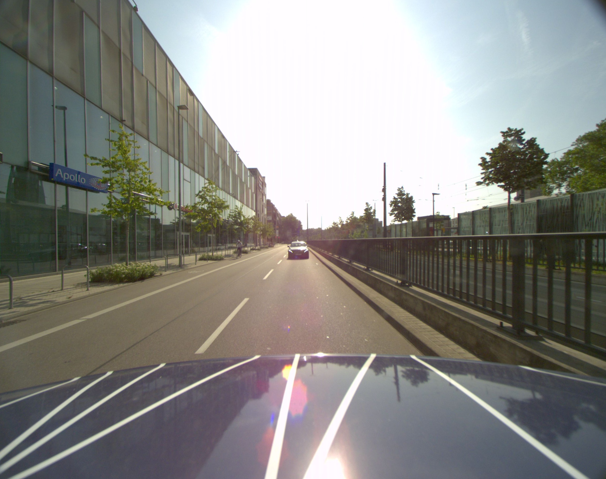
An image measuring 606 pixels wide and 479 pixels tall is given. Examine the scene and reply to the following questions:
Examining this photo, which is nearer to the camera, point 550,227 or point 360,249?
point 360,249

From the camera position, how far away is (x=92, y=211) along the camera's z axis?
9.35 m

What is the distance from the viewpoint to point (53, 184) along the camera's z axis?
32.9ft

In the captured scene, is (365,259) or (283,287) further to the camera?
(283,287)

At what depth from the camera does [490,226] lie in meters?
12.4

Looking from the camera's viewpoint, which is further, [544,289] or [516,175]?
[516,175]

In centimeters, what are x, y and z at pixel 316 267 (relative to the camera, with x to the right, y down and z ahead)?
(79, 170, 1362)

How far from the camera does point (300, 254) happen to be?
19795 millimetres

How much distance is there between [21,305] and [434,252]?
34.9ft

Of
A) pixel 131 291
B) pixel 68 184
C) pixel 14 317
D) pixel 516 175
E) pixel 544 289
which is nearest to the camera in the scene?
pixel 14 317

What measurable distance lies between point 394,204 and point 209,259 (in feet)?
55.3

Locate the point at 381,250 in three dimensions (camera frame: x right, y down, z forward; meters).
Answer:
(2.06, 0.30, 5.94)

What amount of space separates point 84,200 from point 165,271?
5374mm

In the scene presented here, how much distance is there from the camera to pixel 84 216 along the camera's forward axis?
11407 millimetres

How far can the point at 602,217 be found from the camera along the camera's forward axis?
790 cm

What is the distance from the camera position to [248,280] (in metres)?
9.68

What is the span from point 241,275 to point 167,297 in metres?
4.08

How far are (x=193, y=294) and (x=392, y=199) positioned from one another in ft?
59.6

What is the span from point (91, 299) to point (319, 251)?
17.2 m

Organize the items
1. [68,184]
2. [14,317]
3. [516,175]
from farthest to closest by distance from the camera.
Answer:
[68,184]
[516,175]
[14,317]

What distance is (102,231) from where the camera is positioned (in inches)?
2816

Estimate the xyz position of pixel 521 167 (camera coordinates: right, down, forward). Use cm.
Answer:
(886, -290, 935)

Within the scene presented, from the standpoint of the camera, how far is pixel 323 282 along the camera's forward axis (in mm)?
8744
